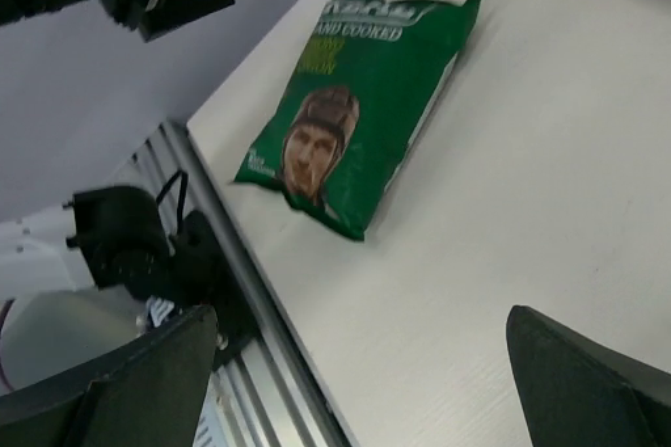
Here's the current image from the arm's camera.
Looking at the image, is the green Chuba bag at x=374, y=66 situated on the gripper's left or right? Right.
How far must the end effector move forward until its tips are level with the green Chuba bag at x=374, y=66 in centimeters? About 32.5 cm.
